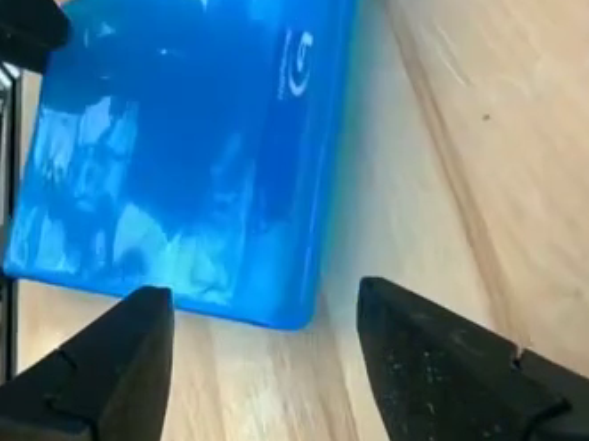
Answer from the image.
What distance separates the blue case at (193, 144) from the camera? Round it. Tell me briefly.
From where the picture was taken, the blue case at (193, 144) is about 0.18 metres away.

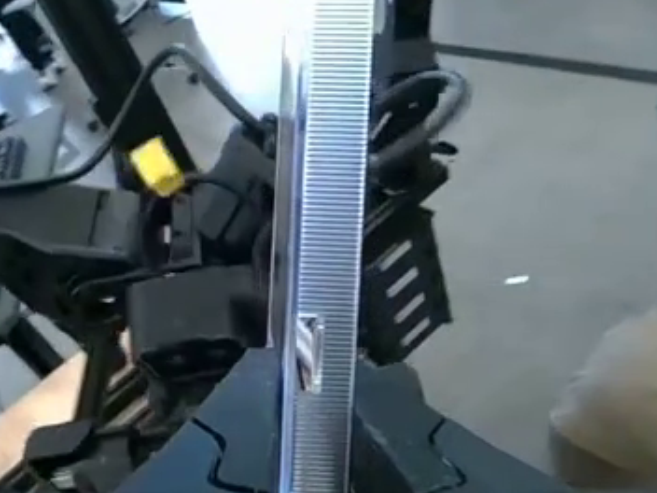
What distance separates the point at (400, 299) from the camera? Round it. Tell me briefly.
From where the picture was taken, the point at (400, 299) is about 0.70 metres away.

